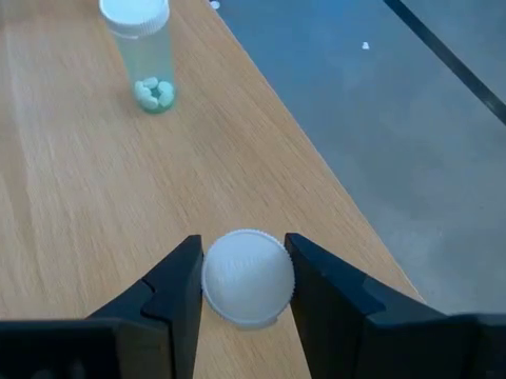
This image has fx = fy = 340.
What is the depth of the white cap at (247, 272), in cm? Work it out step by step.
True span ≈ 2.7 cm
Edges: (247, 230), (247, 327)
Apparent span = 327 − 230 = 97 px
Distance = focal length × true span ÷ apparent span = 340 × 2.7 ÷ 97 = 9.5 cm
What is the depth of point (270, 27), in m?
1.505
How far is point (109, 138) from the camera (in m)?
0.173
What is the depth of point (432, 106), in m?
1.369
